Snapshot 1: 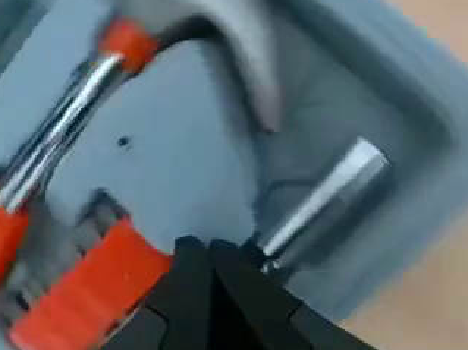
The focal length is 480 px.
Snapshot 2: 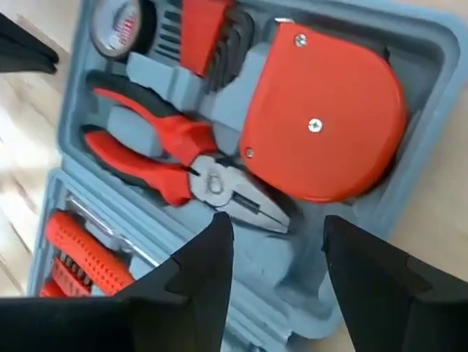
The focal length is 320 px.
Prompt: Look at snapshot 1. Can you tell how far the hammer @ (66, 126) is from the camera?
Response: 4.6 in

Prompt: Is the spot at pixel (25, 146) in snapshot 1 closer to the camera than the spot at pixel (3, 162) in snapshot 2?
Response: yes

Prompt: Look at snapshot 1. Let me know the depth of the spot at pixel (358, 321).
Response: 4.9 in

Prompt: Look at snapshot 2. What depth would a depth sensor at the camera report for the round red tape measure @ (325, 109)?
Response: 4.2 in

